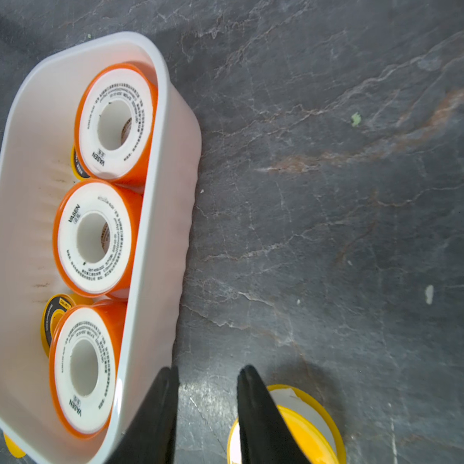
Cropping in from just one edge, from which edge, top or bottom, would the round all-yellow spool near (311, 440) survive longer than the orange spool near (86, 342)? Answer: top
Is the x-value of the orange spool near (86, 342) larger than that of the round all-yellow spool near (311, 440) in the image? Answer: no
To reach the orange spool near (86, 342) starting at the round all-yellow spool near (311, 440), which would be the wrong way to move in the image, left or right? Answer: right
